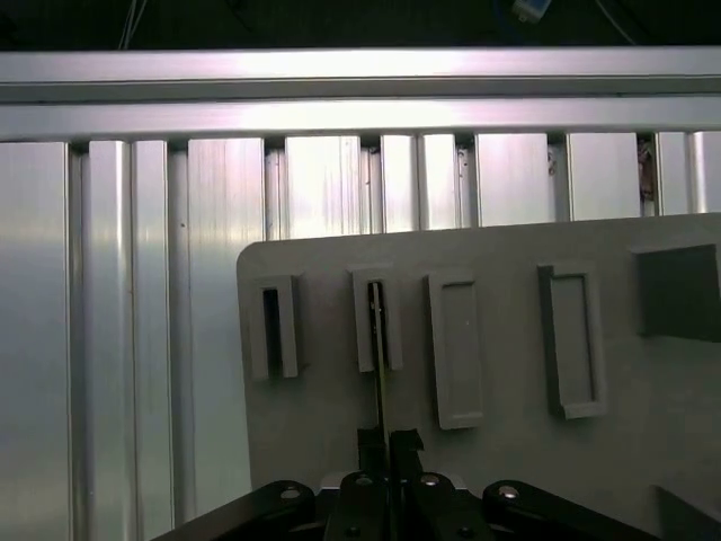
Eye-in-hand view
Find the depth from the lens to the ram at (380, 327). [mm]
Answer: 163 mm
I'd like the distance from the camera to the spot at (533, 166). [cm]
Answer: 18.9 cm
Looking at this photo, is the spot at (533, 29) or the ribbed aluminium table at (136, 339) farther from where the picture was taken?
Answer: the spot at (533, 29)
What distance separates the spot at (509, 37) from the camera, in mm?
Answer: 1050 mm
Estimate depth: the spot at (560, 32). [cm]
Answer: 105.8 cm
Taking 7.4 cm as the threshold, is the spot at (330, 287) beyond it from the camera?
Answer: yep
